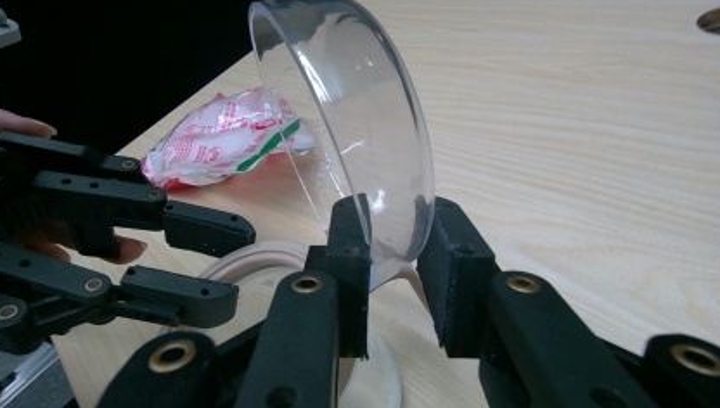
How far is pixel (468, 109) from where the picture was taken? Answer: 328 millimeters.
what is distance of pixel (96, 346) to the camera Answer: 281 millimeters.
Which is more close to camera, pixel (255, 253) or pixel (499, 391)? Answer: Pixel (499, 391).
